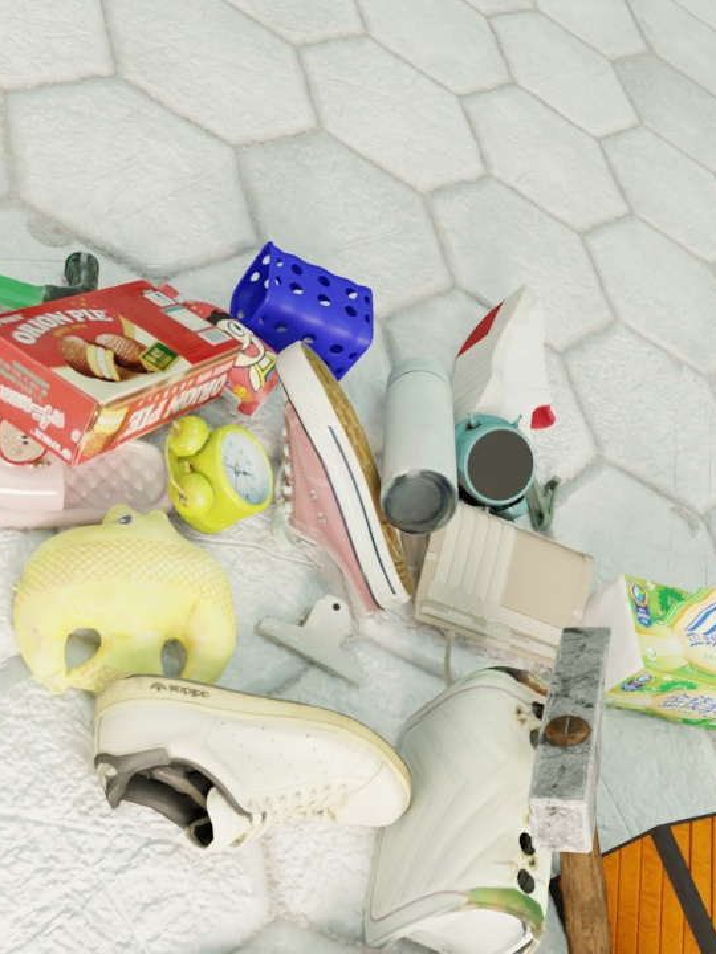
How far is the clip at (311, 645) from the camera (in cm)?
98.9
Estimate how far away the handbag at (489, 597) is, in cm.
107.7
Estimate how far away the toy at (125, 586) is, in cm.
89.7
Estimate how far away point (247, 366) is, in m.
1.06
